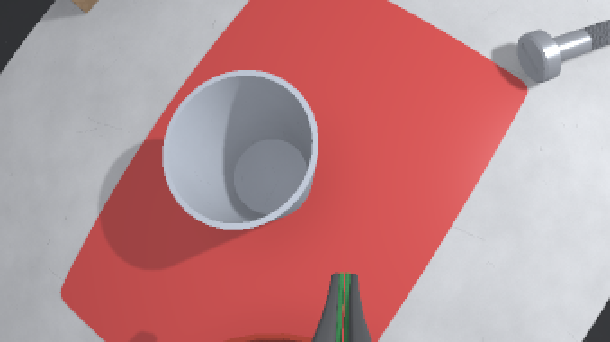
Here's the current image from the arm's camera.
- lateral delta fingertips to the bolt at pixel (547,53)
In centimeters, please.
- right by 13.5 centimeters
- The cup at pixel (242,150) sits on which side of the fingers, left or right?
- left
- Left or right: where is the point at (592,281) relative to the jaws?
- right
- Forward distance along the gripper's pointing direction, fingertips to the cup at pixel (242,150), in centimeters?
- 15.0 centimeters
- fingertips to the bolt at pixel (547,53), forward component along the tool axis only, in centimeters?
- 16.9 centimeters
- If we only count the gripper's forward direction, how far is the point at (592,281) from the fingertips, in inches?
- 3.8 inches
